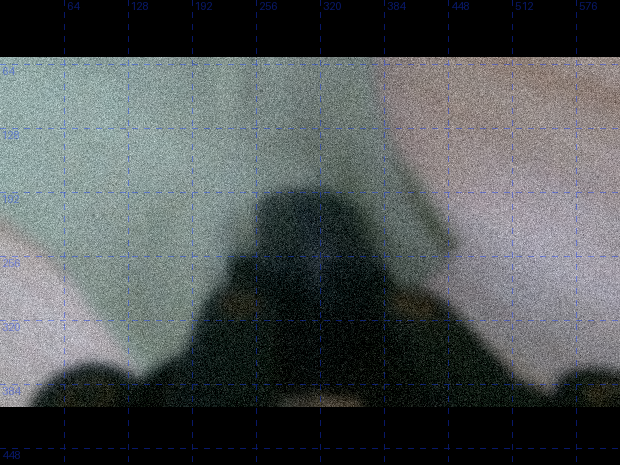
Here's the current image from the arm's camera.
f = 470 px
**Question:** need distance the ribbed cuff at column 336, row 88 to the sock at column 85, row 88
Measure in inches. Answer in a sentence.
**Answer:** The straight-line distance between the ribbed cuff at column 336, row 88 and the sock at column 85, row 88 is 2.7 in.

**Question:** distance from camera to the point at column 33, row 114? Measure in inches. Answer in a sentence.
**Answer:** The point at column 33, row 114 lies at roughly 4.6 in from the camera.

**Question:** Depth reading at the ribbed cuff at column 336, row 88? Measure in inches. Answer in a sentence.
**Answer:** Looking through the camera, the ribbed cuff at column 336, row 88 is about 3.8 in away.

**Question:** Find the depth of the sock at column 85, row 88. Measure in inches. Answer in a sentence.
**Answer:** The z-distance from the camera to the sock at column 85, row 88 is 4.7 in.

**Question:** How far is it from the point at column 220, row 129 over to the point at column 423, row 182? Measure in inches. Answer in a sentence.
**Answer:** distance from the point at column 220, row 129 to the point at column 423, row 182 is roughly 2.0 in

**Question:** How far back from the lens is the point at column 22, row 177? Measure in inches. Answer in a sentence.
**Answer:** The camera depth at the point at column 22, row 177 is 4.5 in.

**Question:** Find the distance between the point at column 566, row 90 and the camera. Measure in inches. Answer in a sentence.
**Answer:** The estimated depth of the point at column 566, row 90 from the camera is 5.0 in.

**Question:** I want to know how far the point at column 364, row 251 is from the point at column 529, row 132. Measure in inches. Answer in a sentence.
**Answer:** A string stretched from the point at column 364, row 251 to the point at column 529, row 132 would measure 2.7 in.

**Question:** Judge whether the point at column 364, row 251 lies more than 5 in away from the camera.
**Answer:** No.

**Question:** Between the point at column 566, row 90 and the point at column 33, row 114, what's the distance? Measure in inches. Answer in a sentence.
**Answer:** The point at column 33, row 114 lies at a distance from the point at column 566, row 90 of about 5.5 in.

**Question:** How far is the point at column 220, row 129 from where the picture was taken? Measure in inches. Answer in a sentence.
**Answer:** From the viewpoint of this photo, the point at column 220, row 129 is 4.2 in away.

